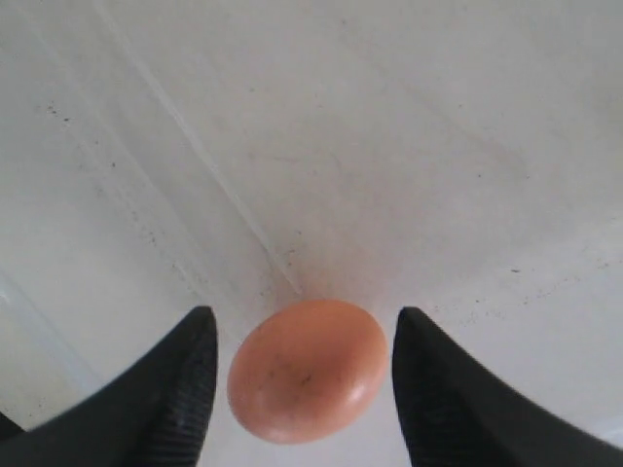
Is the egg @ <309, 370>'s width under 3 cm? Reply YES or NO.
NO
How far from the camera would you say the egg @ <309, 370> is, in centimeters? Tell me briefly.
The camera is 14.0 cm from the egg @ <309, 370>.
